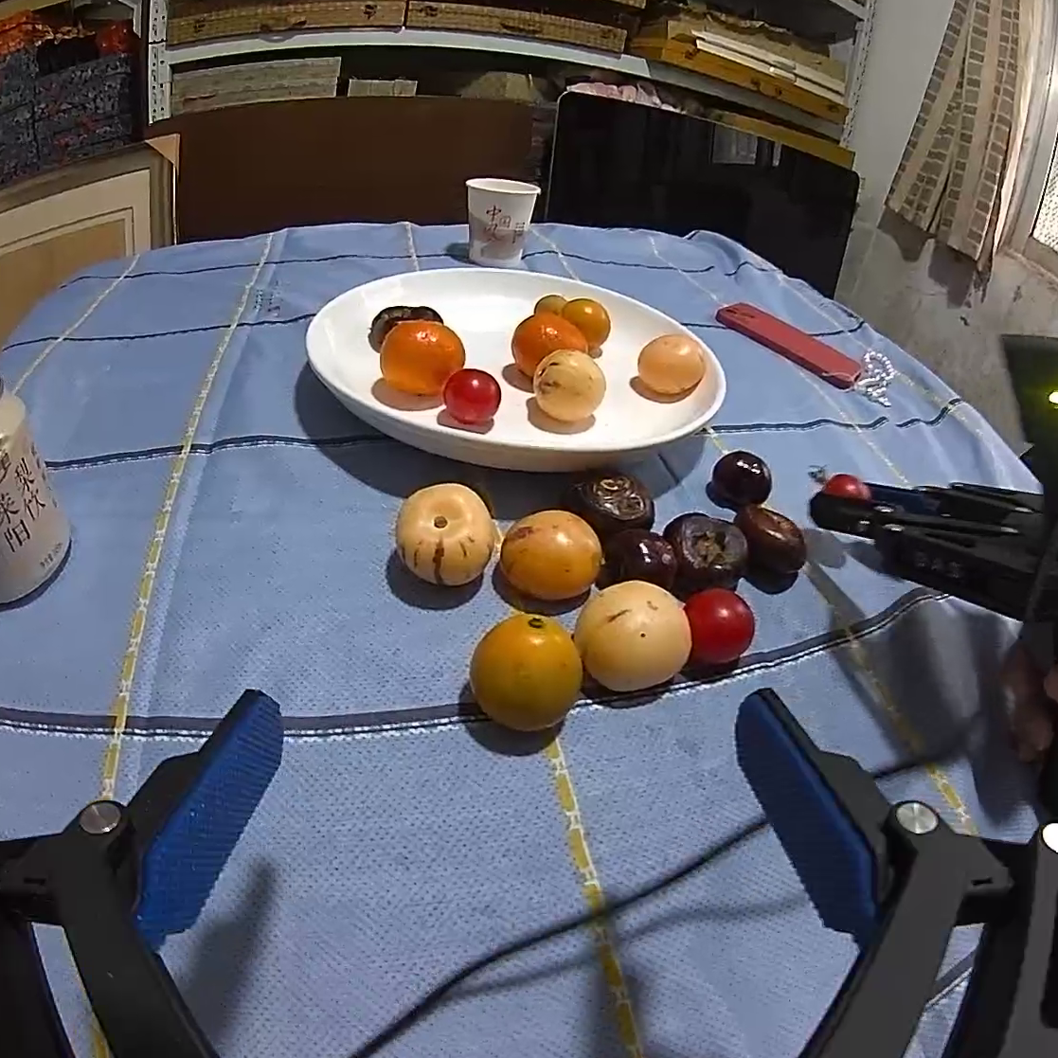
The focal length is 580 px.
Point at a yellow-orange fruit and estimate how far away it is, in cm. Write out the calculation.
Position in the image: (526, 672)
Endpoints: (526, 614), (526, 732)
Apparent size = 732 − 614 = 118 px
Actual size ≈ 3.9 cm
Distance = focal length × actual size / apparent size = 580 × 3.9 / 118 = 19.2 cm
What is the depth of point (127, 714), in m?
0.175
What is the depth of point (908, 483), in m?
0.352
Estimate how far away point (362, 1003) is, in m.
0.122
